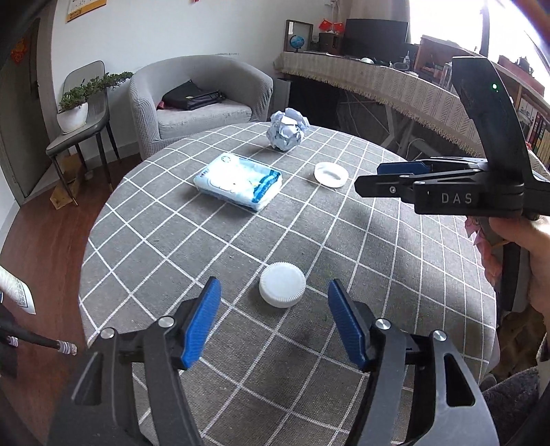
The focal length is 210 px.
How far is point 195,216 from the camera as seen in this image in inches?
7.06

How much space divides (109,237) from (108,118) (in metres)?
1.277

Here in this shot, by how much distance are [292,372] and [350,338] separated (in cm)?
5.1

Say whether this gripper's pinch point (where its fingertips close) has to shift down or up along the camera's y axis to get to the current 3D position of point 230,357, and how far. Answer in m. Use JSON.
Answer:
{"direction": "down", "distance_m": 0.041}

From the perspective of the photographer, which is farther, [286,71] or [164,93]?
[286,71]

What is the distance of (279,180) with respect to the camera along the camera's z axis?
20.2 cm

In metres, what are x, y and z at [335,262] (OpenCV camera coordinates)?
(0.048, 0.027, 0.159)

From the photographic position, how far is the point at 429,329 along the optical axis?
0.117 metres

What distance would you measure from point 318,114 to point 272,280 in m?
1.648

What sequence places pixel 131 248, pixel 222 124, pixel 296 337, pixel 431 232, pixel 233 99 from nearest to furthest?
1. pixel 296 337
2. pixel 131 248
3. pixel 431 232
4. pixel 222 124
5. pixel 233 99

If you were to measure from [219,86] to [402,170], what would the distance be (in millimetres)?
1257

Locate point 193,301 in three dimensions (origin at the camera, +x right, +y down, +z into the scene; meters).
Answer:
(-0.036, 0.034, 0.087)

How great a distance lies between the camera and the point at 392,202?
0.730ft

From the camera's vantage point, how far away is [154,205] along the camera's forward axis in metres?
0.184

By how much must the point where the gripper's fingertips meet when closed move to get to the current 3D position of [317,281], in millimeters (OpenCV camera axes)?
(32, 4, 16)

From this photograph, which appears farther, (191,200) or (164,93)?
(164,93)

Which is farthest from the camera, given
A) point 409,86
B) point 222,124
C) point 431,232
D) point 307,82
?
point 307,82

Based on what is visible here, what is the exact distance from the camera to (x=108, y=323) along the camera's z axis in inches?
4.00

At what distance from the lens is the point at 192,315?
0.256 feet

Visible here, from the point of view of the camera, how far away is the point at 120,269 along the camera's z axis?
0.436 ft

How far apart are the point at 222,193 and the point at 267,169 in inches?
2.16

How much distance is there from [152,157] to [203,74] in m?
1.204

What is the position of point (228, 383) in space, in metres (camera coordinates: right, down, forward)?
(-0.025, 0.087, 0.093)

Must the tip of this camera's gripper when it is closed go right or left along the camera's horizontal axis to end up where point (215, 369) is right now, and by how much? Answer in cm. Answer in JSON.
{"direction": "left", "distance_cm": 3.3}

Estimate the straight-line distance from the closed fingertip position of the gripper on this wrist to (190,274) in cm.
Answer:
5.9

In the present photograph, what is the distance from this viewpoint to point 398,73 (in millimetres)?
584

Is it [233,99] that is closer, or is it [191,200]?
[191,200]
